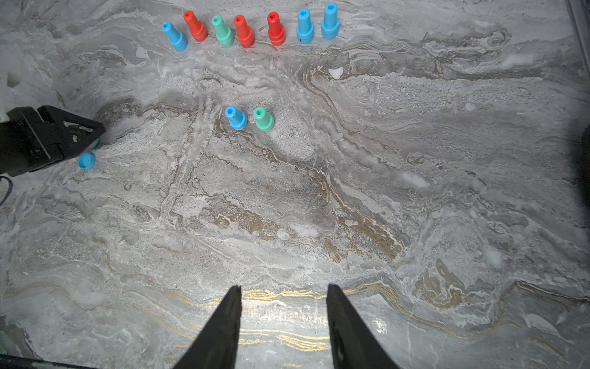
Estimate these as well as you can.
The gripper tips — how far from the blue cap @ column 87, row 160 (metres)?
0.439
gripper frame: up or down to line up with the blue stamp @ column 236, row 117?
up
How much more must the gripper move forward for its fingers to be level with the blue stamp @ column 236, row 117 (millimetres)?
237
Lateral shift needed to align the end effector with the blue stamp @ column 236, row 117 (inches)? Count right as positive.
-2.9
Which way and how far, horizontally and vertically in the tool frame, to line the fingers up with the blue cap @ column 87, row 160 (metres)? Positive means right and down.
[-0.345, 0.043]
